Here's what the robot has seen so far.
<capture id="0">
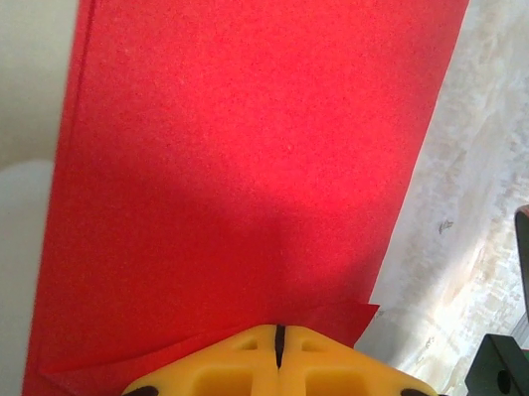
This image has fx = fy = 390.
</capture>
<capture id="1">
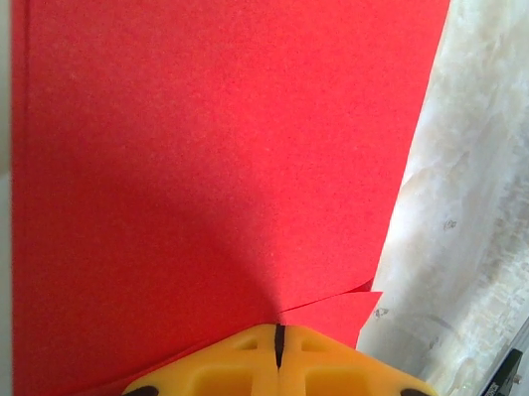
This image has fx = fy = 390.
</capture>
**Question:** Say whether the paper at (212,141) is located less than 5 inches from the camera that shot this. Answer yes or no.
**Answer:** yes

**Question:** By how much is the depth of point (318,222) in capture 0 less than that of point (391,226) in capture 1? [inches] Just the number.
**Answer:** 1.1

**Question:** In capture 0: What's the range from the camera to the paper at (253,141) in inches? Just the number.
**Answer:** 2.9

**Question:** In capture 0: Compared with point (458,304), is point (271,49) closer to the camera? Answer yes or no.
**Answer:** yes

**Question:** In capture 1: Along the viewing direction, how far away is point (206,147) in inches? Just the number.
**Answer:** 2.7

